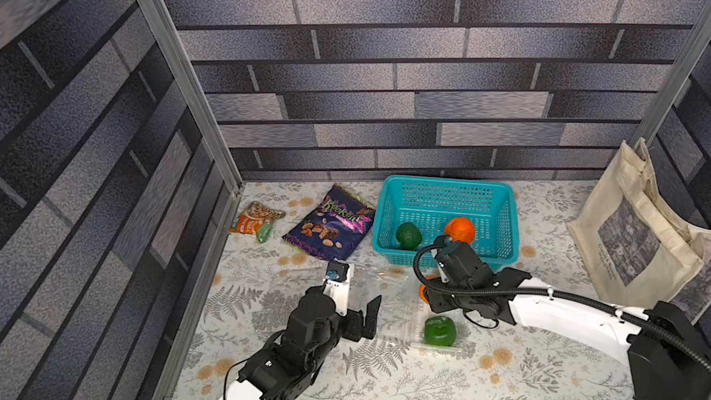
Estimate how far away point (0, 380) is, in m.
0.547
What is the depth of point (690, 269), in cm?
71.6
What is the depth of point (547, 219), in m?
1.148
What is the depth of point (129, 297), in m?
0.802
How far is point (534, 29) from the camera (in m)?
0.930
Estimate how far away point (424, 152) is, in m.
1.198
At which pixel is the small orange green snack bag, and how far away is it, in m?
(257, 219), 1.091 m
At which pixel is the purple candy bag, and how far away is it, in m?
(333, 228), 1.055 m
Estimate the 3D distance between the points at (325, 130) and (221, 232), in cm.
42.9
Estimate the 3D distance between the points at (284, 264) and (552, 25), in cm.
87.5
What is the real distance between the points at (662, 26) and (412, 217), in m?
0.750
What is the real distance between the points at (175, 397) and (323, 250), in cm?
44.1
